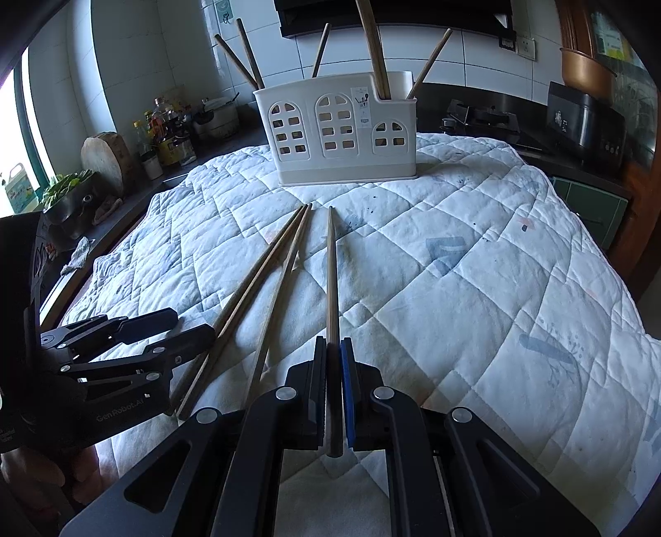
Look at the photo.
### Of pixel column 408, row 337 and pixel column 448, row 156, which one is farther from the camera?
Pixel column 448, row 156.

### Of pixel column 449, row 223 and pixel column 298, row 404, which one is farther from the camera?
Pixel column 449, row 223.

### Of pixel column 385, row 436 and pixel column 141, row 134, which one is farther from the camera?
Pixel column 141, row 134.

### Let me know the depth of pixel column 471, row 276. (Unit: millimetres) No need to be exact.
179 millimeters.

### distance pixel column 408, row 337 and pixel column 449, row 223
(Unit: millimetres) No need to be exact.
138 millimeters.

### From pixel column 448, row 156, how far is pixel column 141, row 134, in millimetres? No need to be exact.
1082 millimeters.

